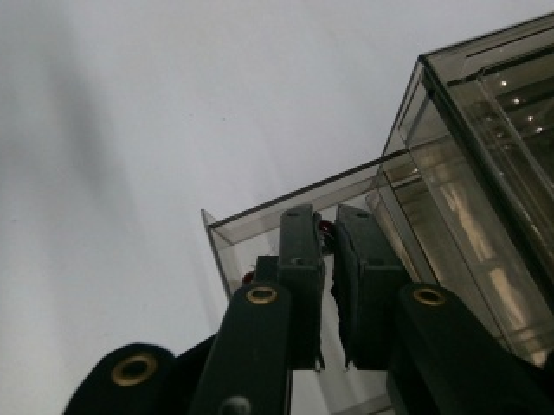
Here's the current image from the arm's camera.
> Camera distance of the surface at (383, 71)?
218 mm.
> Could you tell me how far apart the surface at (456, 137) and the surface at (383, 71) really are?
142 mm.
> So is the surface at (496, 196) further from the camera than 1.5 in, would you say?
Yes.
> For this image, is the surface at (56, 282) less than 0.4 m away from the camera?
Yes.
